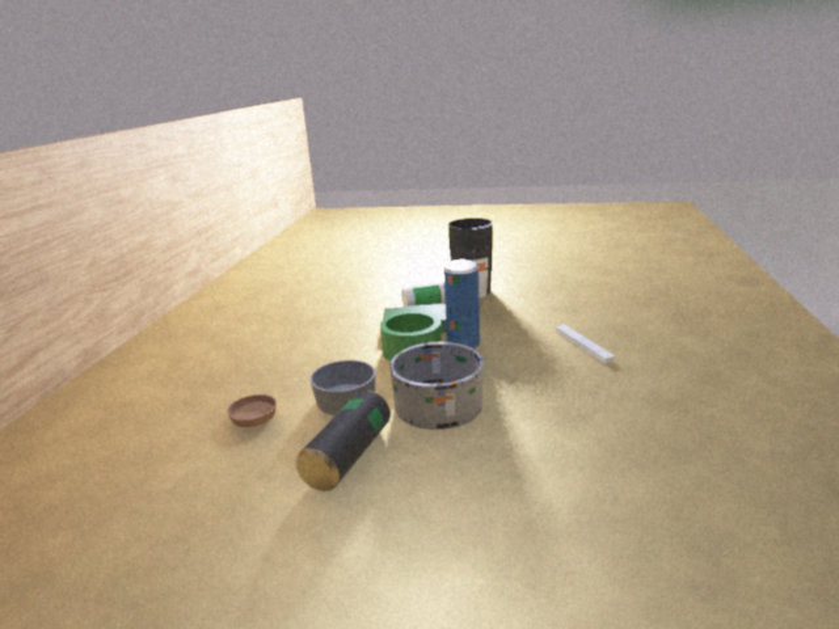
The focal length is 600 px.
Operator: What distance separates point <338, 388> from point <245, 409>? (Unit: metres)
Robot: 0.127m
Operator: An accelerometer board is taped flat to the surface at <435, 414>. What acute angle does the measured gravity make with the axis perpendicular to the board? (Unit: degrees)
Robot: 88°
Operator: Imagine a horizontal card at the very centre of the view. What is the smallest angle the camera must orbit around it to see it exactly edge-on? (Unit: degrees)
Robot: 23°
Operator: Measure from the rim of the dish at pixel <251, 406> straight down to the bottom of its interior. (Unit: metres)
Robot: 0.010m
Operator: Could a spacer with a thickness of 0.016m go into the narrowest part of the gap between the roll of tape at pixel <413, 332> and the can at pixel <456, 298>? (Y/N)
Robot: N
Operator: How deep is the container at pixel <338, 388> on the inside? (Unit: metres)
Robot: 0.036m
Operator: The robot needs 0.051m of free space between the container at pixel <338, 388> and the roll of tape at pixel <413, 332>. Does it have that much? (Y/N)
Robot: Y
